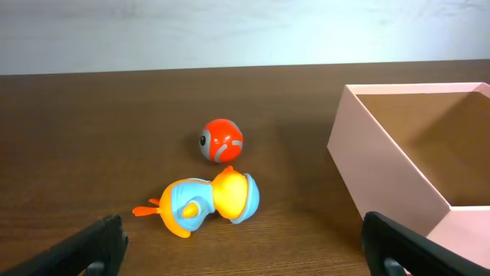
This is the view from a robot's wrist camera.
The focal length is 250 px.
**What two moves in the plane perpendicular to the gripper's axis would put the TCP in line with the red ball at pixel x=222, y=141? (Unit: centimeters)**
2.9 cm to the left, 6.7 cm down

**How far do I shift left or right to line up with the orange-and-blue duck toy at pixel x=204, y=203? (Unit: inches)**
1.6 in to the left

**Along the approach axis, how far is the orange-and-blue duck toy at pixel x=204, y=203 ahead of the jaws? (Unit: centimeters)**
11.7 cm

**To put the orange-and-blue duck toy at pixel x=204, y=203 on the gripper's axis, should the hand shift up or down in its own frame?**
down

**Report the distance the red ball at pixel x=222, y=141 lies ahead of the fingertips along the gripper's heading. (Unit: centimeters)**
20.6 cm

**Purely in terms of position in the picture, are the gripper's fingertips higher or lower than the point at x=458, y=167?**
lower

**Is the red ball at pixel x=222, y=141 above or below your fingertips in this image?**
above

